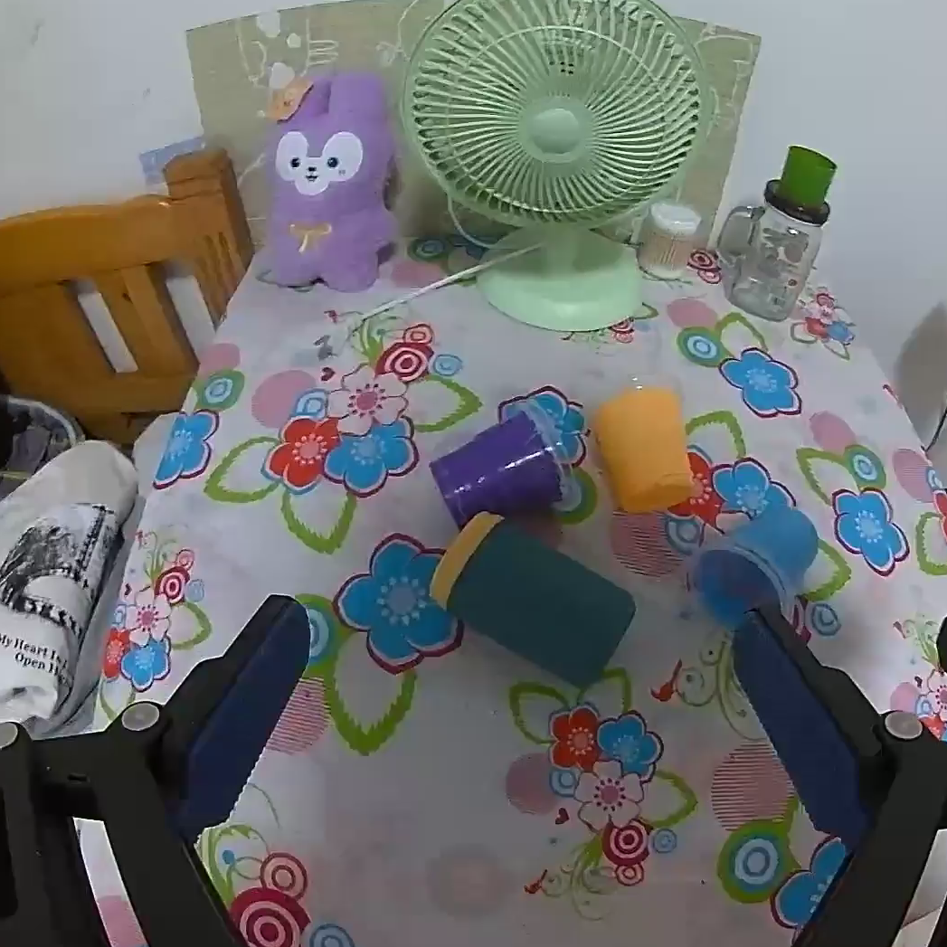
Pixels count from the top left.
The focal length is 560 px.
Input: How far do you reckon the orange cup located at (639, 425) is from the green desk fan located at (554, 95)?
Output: 23.2cm
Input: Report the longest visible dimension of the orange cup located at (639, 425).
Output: 8.8cm
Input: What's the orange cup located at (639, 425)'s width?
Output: 6.1cm
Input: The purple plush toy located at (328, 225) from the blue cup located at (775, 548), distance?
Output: 47.5cm
